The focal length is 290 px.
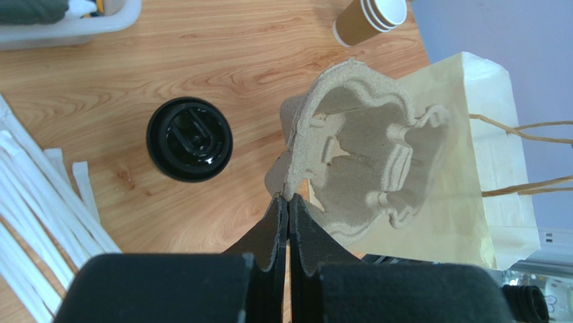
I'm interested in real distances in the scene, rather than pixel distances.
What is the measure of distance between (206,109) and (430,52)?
768 millimetres

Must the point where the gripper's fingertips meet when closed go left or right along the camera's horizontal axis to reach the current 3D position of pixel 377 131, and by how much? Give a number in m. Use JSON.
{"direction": "right", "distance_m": 0.056}

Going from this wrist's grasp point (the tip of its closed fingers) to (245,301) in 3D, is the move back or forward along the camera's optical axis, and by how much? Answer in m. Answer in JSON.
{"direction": "back", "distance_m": 0.118}

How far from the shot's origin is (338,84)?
0.14 meters

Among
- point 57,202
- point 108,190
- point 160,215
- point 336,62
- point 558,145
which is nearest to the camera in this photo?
point 57,202

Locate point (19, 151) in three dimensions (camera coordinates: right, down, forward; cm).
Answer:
(-26.9, -1.2, 28.5)

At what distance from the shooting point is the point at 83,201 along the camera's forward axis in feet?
1.03

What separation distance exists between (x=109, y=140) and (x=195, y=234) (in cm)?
15.4

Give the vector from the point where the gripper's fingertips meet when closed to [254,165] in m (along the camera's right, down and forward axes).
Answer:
(-0.054, -0.016, 0.292)

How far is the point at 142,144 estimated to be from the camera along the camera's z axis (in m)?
0.36

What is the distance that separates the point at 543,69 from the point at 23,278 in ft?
3.23

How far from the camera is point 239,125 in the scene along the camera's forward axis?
17.18 inches

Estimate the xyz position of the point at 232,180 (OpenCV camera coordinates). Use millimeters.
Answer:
(-85, 23, 418)

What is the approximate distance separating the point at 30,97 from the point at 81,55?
7.1 cm

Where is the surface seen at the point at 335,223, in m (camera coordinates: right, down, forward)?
(0.027, 0.035, 0.173)

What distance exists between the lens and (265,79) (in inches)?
18.68

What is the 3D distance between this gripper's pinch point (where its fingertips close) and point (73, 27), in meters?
0.25

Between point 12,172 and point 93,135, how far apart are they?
0.08 meters

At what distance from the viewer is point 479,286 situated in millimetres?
31

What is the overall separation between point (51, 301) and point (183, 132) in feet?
0.70

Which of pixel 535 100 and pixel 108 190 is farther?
pixel 535 100

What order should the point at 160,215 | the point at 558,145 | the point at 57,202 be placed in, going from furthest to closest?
the point at 558,145 → the point at 160,215 → the point at 57,202

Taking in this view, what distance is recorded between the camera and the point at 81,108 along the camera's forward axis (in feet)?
1.07

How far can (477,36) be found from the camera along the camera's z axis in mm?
737

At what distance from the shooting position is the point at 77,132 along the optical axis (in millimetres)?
322

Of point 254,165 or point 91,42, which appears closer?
point 91,42
